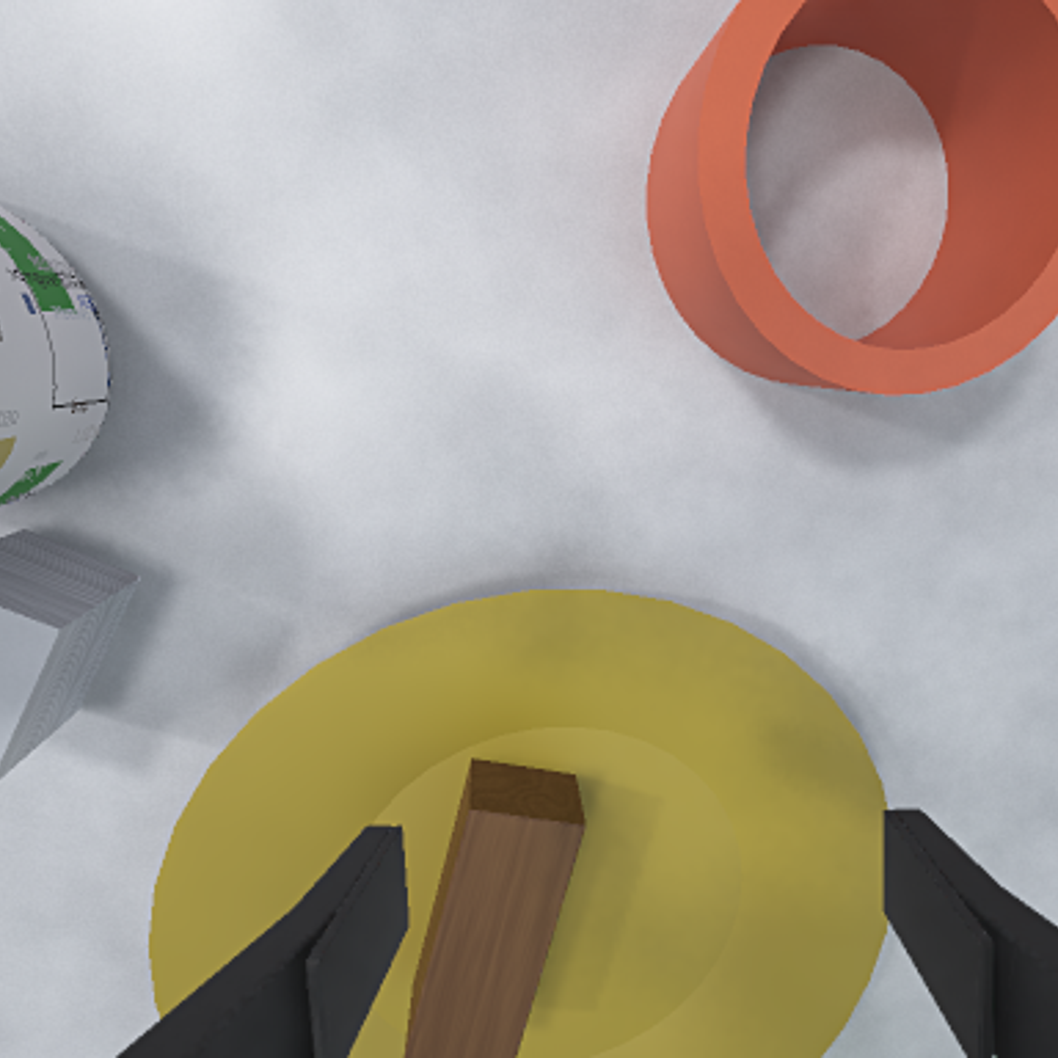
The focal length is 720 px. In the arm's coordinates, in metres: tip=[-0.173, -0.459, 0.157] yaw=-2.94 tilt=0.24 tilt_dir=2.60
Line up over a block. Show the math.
Block: pixel (494, 910)
Going straight down, the gripper lands at: (573, 635)
Gap right in the image ≈ -0.029 m
Gap up in the image ≈ -0.071 m
Image right, in the arm's axes = (cos(yaw), sin(yaw)) = (cos(-2.94), sin(-2.94)) = (-0.980, -0.200)
Image up, in the arm's axes = (-sin(yaw), cos(yaw)) = (0.200, -0.980)
Move = gap right × image right + gap up × image up = -0.029 × (-0.980, -0.200) + (-0.071) × (0.200, -0.980) = (0.014, 0.075) m
Target = tip + move = (-0.173, -0.459) + (0.014, 0.075) = (-0.159, -0.384) m
Length of the move = √(0.014² + 0.075²) = 0.076 m
Already lined up (within 0.02 m)? 0.076 ≥ 0.02, so no
